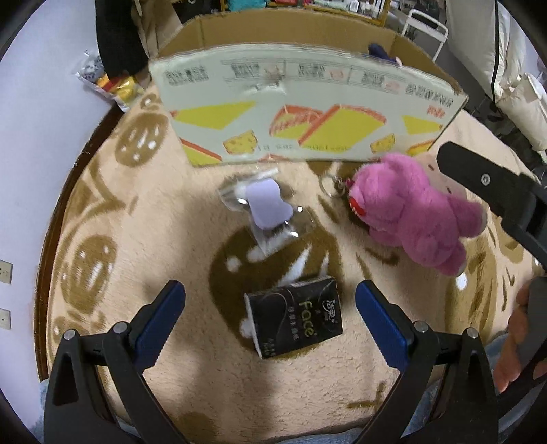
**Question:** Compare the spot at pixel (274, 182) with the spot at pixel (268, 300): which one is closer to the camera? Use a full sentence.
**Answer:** Between the spot at pixel (268, 300) and the spot at pixel (274, 182), the nearer to the camera turns out to be the spot at pixel (268, 300).

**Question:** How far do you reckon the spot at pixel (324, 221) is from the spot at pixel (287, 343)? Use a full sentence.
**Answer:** The distance separating the spot at pixel (324, 221) and the spot at pixel (287, 343) is roughly 4.0 in.

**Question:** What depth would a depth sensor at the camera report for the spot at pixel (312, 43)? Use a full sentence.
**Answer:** As far as I can tell, the spot at pixel (312, 43) is 3.2 in from the camera.

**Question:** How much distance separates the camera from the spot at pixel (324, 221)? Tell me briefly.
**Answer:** The spot at pixel (324, 221) sits 6.8 in from the camera.

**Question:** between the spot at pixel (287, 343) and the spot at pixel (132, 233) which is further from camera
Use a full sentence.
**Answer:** Of the spot at pixel (287, 343) and the spot at pixel (132, 233), the camera is farther from the spot at pixel (132, 233).

